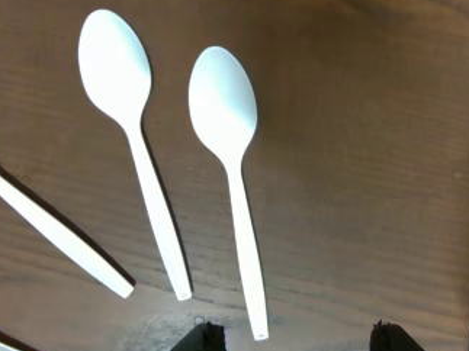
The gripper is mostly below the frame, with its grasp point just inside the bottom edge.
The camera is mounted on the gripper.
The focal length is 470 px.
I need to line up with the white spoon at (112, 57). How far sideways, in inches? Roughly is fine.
Left 4in
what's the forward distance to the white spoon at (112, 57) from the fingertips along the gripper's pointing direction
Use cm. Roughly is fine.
~20cm
